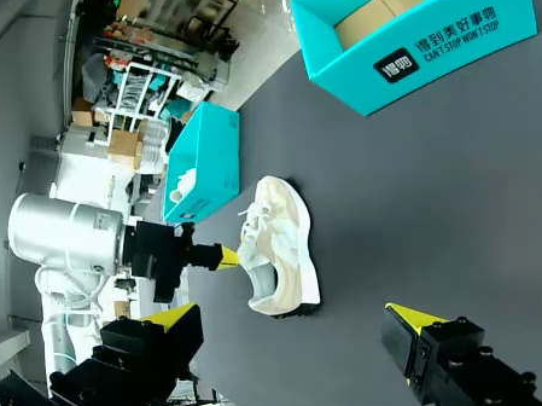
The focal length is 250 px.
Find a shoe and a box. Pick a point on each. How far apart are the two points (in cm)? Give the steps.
Shoe: pixel (274, 259), depth: about 42.5 cm
Box: pixel (122, 152), depth: about 237.1 cm
Difference in the image plane: about 208.5 cm
Depth difference = 237.1 - 42.5 = 194.6 cm
Total distance = sqrt(difference in the image plane^2 + depth difference^2) = sqrt(208.5^2 + 194.6^2) = 285.2 cm
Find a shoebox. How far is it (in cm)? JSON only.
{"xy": [379, 9], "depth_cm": 38.6}
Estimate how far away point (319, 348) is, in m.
0.433
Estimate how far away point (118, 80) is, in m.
2.554
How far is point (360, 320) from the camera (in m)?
0.379
